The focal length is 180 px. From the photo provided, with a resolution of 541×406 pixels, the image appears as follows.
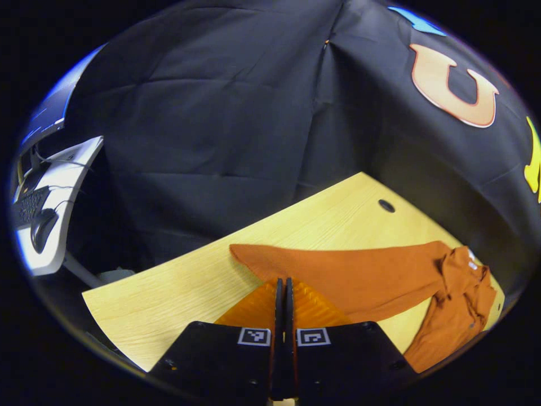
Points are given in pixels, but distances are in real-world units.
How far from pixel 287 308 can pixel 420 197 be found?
0.56 m

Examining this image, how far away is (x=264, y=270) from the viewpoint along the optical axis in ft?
0.69

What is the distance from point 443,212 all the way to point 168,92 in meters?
0.94

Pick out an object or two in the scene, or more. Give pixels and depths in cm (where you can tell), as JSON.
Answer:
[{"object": "white desk", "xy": [62, 226]}, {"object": "table", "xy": [178, 293], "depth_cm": 16.5}]

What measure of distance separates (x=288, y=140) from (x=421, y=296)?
0.59 metres

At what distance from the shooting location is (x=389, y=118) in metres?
0.38

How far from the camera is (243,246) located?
0.24m

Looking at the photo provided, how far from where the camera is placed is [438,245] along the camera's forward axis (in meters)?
0.29

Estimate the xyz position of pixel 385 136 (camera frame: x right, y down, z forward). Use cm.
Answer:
(33.7, -23.1, 42.3)

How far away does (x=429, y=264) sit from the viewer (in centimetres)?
23.9

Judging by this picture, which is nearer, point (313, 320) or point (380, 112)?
point (313, 320)

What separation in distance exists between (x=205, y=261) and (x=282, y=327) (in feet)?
0.53

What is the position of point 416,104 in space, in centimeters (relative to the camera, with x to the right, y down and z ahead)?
(37.6, -30.5, 28.6)

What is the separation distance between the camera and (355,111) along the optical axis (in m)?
0.45

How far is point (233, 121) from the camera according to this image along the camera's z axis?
0.49 m

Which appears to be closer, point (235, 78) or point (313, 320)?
point (313, 320)

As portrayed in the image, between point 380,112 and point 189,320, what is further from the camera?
point 380,112

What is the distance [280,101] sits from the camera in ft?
1.55
